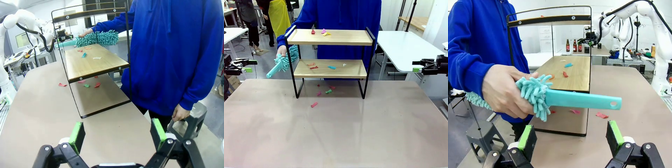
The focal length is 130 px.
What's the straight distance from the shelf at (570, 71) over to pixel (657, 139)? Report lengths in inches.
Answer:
Somewhere around 15.3 inches.
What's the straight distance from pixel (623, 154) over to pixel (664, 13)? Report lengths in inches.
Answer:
Somewhere around 171.0 inches.
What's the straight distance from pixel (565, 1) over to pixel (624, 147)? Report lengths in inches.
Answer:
Somewhere around 141.3 inches.
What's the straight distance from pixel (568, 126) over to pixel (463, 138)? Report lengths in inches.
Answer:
Somewhere around 62.5 inches.
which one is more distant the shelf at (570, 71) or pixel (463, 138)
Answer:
Pixel (463, 138) is further away.
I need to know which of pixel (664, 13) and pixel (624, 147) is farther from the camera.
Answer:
Pixel (664, 13) is further away.
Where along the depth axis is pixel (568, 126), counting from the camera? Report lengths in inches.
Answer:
Close to 17.3 inches.
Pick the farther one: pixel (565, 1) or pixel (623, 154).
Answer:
It's pixel (565, 1).
